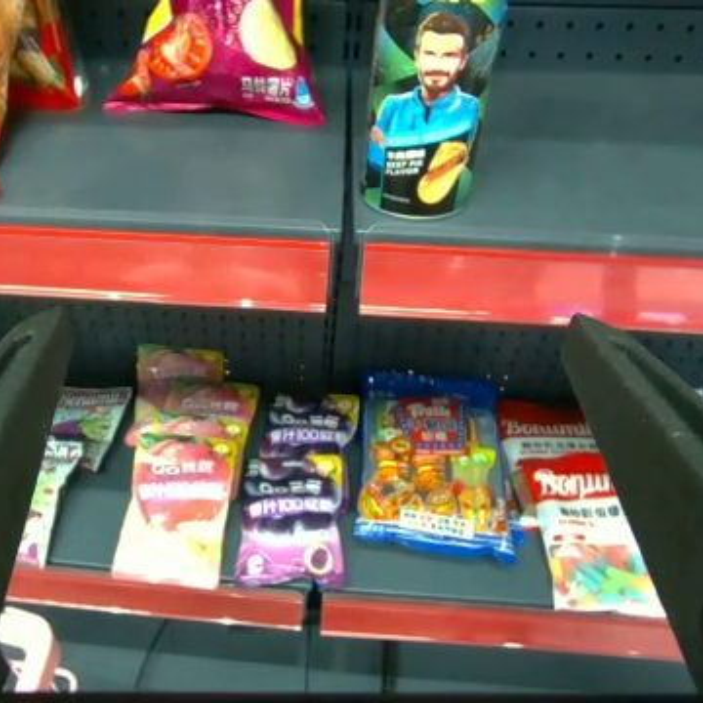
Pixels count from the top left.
Input: What's the actual width across the blue candy pack at pixel 432,504 in millimeters?
Output: roughly 151 mm
Input: I'd like to know the distance between the can at pixel 436,45 and the blue candy pack at pixel 432,504. Report lengths in millimeters.
Output: roughly 482 mm
Input: Guess how far the blue candy pack at pixel 432,504 is from the lens. Report lengths in millimeters.
Output: roughly 672 mm
